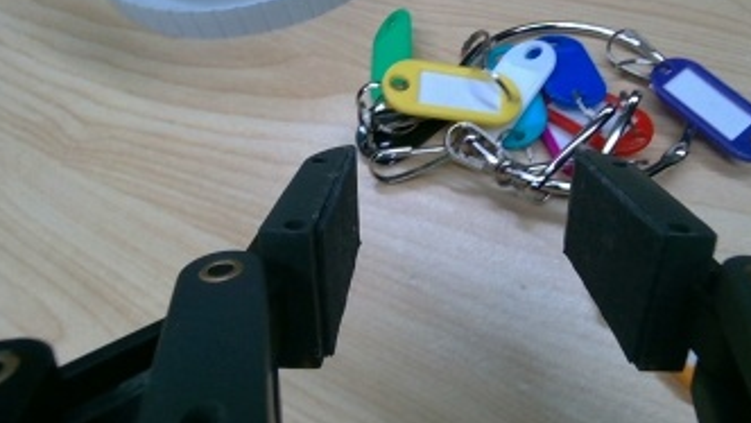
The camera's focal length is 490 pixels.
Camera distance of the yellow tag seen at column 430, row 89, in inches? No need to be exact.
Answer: 7 inches
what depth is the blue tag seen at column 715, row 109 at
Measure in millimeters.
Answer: 165 millimeters
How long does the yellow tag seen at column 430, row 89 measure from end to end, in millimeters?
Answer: 48 millimeters
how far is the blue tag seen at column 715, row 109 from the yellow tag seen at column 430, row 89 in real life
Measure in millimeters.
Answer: 97 millimeters
